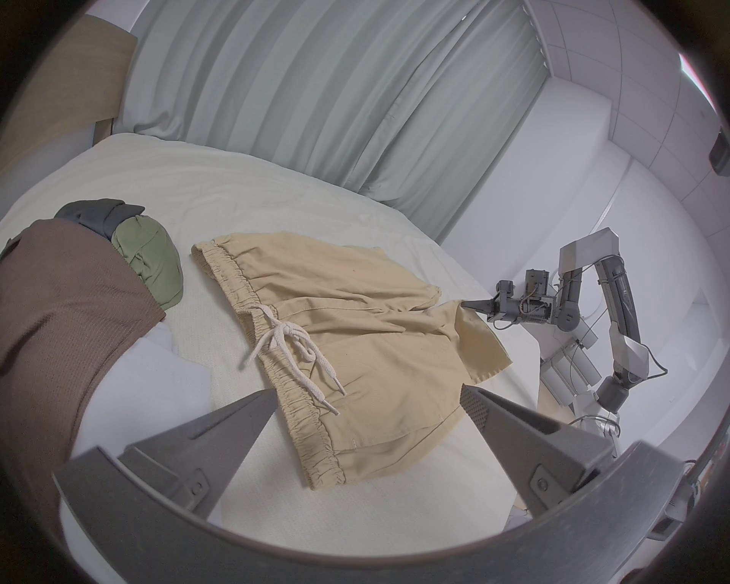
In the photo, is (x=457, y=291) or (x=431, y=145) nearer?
(x=457, y=291)

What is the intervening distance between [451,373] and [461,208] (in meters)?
2.173

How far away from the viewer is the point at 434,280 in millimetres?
623

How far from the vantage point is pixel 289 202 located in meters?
0.530

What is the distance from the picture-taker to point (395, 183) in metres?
1.359

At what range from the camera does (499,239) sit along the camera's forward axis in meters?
1.857

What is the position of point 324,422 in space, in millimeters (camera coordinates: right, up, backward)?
(-36, -114, -153)

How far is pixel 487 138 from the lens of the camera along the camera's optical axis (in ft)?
4.446

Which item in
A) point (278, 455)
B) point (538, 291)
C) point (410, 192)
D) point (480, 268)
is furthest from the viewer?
point (480, 268)

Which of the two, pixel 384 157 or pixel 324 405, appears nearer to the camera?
pixel 324 405

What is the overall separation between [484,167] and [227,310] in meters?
2.369

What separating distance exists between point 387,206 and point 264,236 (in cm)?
142.5

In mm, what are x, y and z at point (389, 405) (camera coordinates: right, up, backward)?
(28, -129, -206)

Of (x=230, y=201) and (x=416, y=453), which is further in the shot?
(x=230, y=201)

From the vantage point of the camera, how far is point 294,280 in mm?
228

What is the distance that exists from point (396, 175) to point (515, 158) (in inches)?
58.51

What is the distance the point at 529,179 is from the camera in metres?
1.518

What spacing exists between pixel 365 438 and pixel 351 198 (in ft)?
3.537

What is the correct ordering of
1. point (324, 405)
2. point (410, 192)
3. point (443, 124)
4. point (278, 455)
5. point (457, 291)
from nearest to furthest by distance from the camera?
point (278, 455)
point (324, 405)
point (457, 291)
point (443, 124)
point (410, 192)

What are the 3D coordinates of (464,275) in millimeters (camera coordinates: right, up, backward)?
(552, 93, -1021)

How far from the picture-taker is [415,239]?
1014 millimetres

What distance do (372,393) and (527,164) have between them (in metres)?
2.583

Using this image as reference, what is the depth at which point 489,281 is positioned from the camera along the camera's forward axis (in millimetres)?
2032
